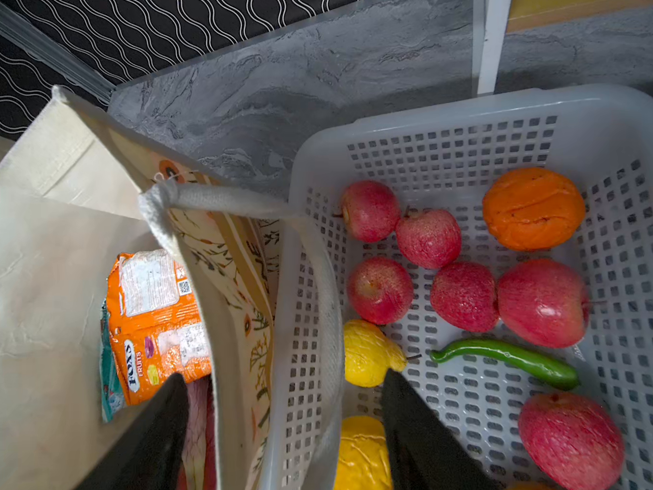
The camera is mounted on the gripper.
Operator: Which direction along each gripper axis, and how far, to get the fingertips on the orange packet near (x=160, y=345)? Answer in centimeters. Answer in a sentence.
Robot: Using the gripper's own axes, the move from the fingertips to the orange packet near (x=160, y=345) is 10.8 cm to the left, 14.9 cm down and 14.7 cm forward.
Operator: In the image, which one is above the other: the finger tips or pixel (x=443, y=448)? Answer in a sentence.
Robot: In the image, the finger tips are above pixel (x=443, y=448).
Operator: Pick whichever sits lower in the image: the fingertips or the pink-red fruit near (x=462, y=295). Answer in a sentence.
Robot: In the image, the fingertips appear lower than the pink-red fruit near (x=462, y=295).
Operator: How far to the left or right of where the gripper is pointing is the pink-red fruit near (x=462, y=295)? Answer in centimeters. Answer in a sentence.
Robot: Centering the tool tip on the pink-red fruit near (x=462, y=295) calls for a sideways translation of 14.8 cm to the right.
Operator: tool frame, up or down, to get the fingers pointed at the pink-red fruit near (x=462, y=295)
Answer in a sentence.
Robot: To aim directly at the pink-red fruit near (x=462, y=295), the end effector must shift, in its own frame, down.
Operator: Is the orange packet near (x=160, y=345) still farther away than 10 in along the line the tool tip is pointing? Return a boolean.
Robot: false
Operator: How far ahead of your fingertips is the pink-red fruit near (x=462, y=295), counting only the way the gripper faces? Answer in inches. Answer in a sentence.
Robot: Projected onto the approach axis, the distance from the fingertips to the pink-red fruit near (x=462, y=295) comes to 5.6 in.
